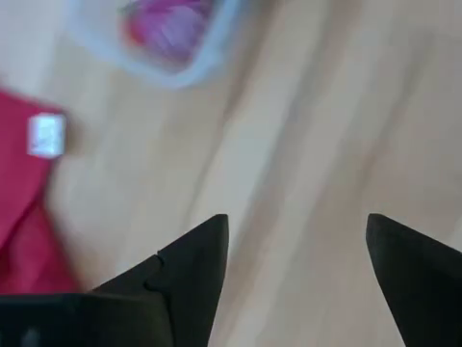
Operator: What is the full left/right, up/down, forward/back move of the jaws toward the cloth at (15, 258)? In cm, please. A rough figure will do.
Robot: 24 cm to the left, 11 cm down and 14 cm forward, relative to the hand.
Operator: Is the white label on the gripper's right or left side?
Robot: For the white label, it's left.
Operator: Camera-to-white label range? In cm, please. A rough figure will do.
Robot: It's roughly 28 cm from the lens.
